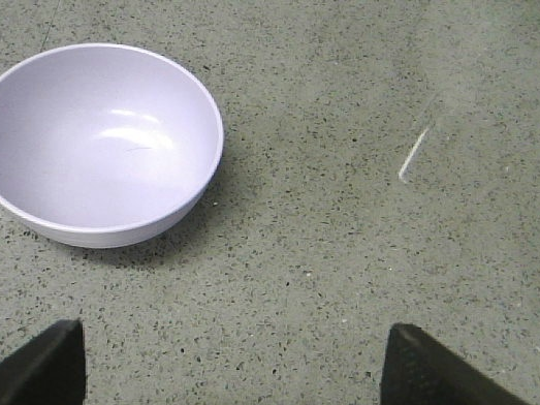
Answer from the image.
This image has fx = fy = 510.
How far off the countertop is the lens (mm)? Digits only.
274

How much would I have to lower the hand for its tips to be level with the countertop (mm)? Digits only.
156

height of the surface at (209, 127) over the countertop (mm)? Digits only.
52

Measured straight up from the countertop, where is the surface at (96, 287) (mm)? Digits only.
0

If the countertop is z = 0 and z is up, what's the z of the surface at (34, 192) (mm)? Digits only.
16

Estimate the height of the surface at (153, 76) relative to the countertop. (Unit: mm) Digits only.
48

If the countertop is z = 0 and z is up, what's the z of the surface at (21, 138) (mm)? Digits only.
31

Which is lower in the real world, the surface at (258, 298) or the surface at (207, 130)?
surface at (258, 298)

